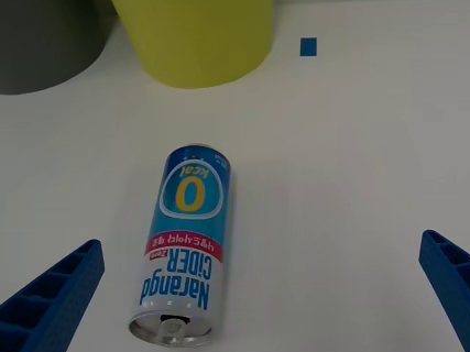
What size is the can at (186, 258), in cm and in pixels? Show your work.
Physical size ~ 13.8 cm
Endpoints: (169, 345), (210, 147)
Apparent size = sqrt((210 - 169)**2 + (345 - 147)**2) = 202 px
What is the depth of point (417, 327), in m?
0.273
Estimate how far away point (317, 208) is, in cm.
34.4
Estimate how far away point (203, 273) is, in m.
0.264
